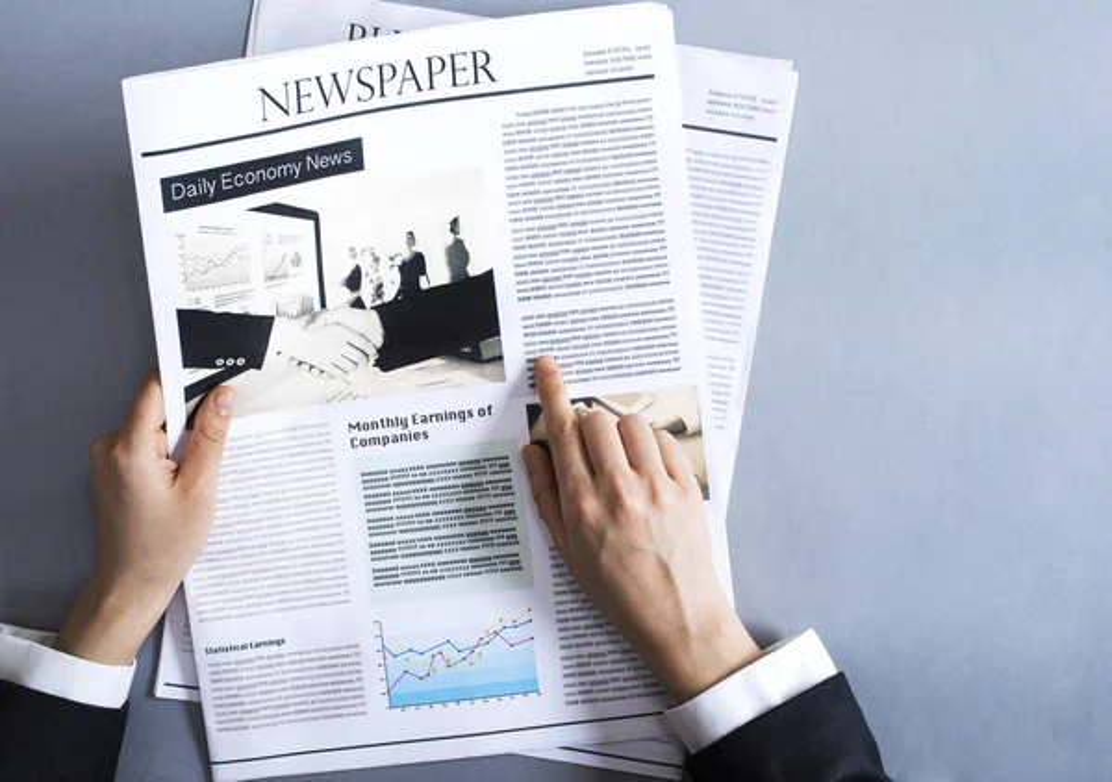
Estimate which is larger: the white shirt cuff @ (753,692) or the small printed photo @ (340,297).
the small printed photo

